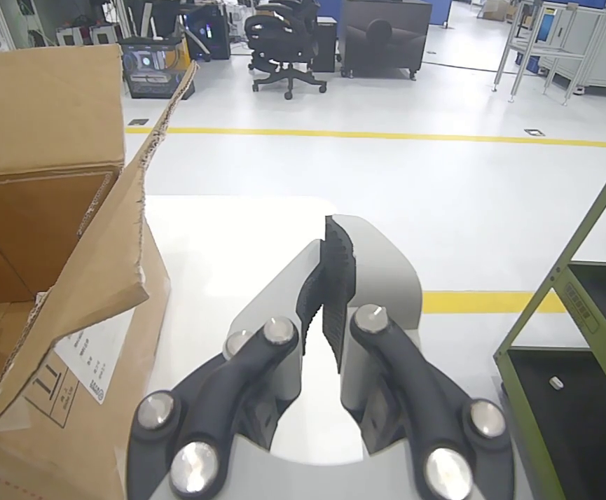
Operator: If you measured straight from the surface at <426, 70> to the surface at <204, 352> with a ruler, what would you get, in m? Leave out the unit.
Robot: 3.99
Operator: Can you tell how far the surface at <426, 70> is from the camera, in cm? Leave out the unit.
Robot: 348
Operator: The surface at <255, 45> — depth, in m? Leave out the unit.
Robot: 2.58
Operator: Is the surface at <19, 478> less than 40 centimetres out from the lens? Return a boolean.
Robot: true
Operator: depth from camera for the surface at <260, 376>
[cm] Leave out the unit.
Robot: 8
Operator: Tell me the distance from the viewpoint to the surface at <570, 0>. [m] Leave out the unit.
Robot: 2.47
